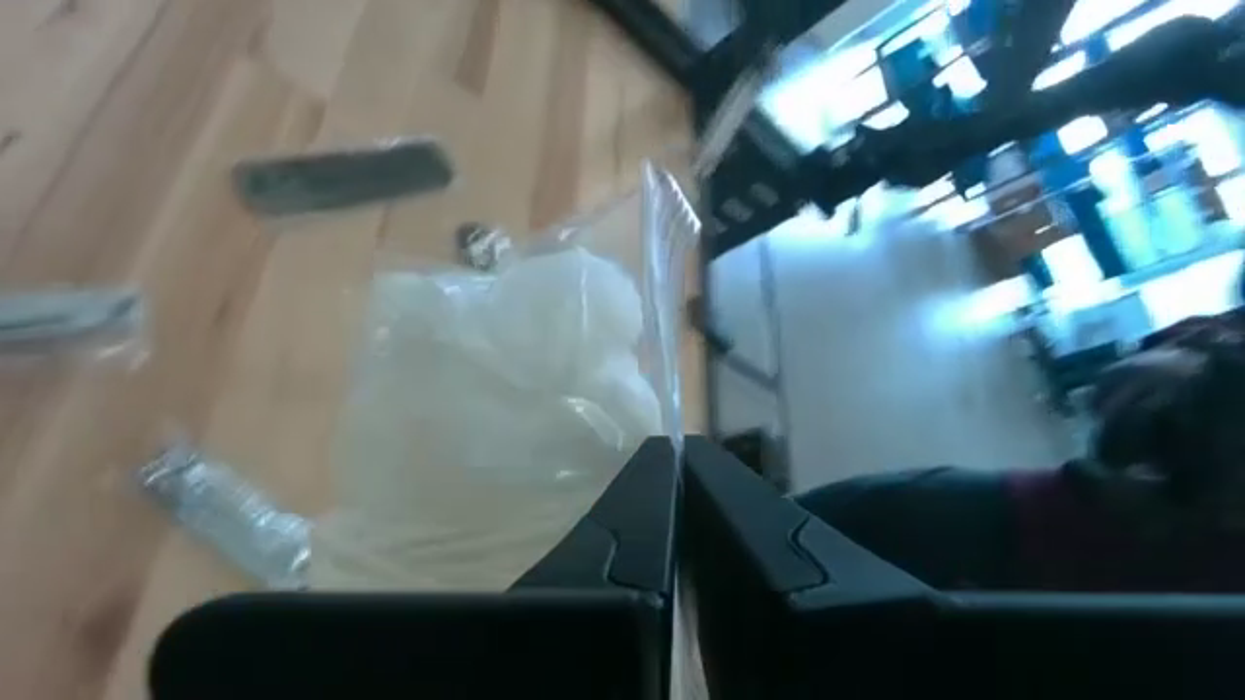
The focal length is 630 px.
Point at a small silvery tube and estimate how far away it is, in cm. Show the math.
Position in the image: (222, 508)
Endpoints: (153, 461), (305, 566)
Apparent span = √((305 - 153)² + (566 - 461)²) = 185 px
Real span ≈ 6.8 cm
Distance from the camera = focal length · real span / apparent span = 630 · 6.8 / 185 = 23.2 cm
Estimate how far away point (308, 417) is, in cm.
27.7
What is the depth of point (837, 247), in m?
3.203
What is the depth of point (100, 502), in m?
0.216
